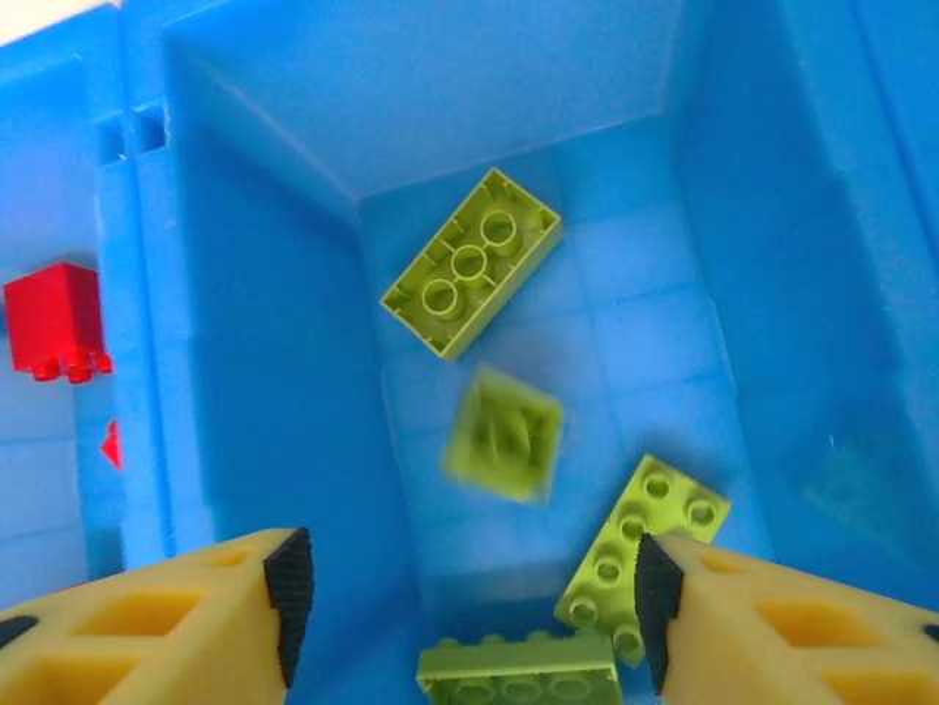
[request] If the wrist camera were rolled a half turn about its viewing axis before the shot, which side of the lime green lego at (503,434) would the red lego at (55,320) appear on, left or right? Return JSON.
[reply] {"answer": "right"}
[request] If someone named the wrong side of the lime green lego at (503,434) for the red lego at (55,320) from the camera's view, which side would the error say: left or right? Return JSON.
[reply] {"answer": "right"}
[request] If you swept your eyes down from the top edge of the picture, which of the lime green lego at (503,434) or the red lego at (55,320) would you come to first? Return JSON.
[reply] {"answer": "the red lego"}
